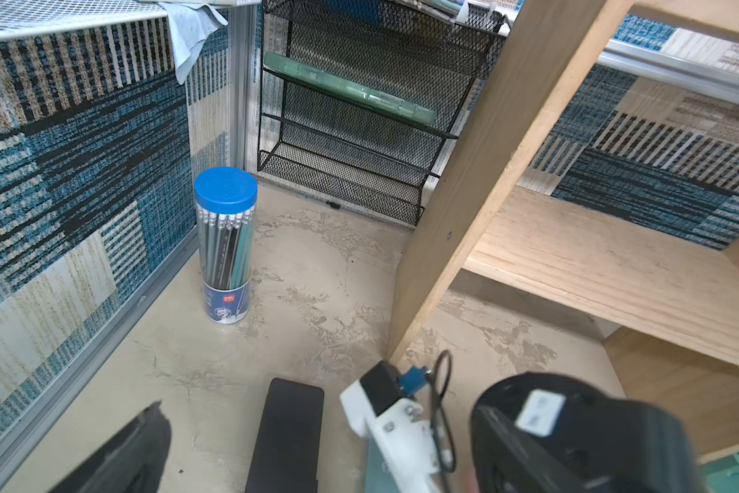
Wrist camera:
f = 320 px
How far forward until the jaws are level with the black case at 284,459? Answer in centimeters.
15 centimeters.

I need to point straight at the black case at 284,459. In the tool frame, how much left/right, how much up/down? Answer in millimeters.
Left 42 millimeters, then down 265 millimeters.

